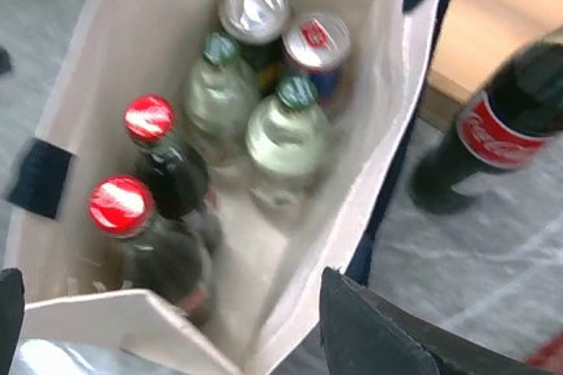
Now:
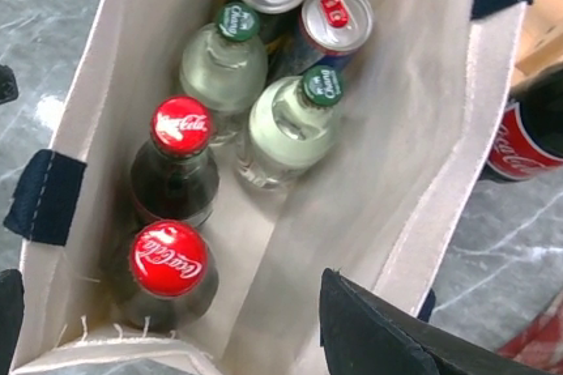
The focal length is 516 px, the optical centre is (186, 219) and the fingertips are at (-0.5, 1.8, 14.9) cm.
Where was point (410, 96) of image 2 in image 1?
[376, 93]
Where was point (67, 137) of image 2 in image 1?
[57, 132]
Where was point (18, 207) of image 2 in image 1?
[18, 186]
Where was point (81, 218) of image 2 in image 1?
[76, 204]
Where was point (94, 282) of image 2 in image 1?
[94, 265]
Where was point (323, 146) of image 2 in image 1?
[313, 153]
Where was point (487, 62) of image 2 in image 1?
[415, 44]
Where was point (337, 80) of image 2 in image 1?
[310, 87]
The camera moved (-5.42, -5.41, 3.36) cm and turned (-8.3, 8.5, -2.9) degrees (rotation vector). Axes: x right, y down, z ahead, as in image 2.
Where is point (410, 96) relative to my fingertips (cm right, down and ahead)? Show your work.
Same point in image 1: (376, 93)
Lens distortion: small
Corrected for the turn = (376, 93) rotated by (8.3, -8.5, 2.9) degrees = (307, 26)
Disparity in x = 307 - 410 = -103 px
Pixels from centre = 307 - 186 = 121 px
Depth = (focal length · move right - pixels from centre · move ahead) / disparity = (516 · (-5.42) - 121 · 3.36) / (-103) = (-2796.72 - 406.56) / (-103) = -3203.28 / (-103) = 31.1 cm
Right of the camera ≈ 13.7 cm
Down from the camera ≈ -7.5 cm
From the fingertips = (right, down, depth) - fingertips = (13.7, -7.5, 31.1) - (-0.5, 1.8, 14.9) = (14.2, -9.3, 16.2) cm
Between the fingers? no
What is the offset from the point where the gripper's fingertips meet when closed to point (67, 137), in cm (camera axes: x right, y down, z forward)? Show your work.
Same point in image 1: (57, 132)
Lens distortion: small
Corrected for the turn = (57, 132) rotated by (8.3, -8.5, 2.9) degrees = (-28, 37)
Disparity in y = 37 - 137 = -100 px
Pixels from centre = 37 - 219 = -182 px
Depth = (focal length · move down - pixels from centre · move ahead) / disparity = (516 · (-5.41) - (-182) · 3.36) / (-100) = (-2791.56 - (-611.52)) / (-100) = -2180.04 / (-100) = 21.8 cm
Right of the camera = (x - centre x) · depth / focal length = (67 - 186) · 21.8 / 516 = -5.0 cm
Down from the camera = (y - centre y) · depth / focal length = (137 - 219) · 21.8 / 516 = -3.5 cm
From the fingertips = (right, down, depth) - fingertips = (-5.0, -3.5, 21.8) - (-0.5, 1.8, 14.9) = (-4.5, -5.3, 6.9) cm
Between the fingers? no
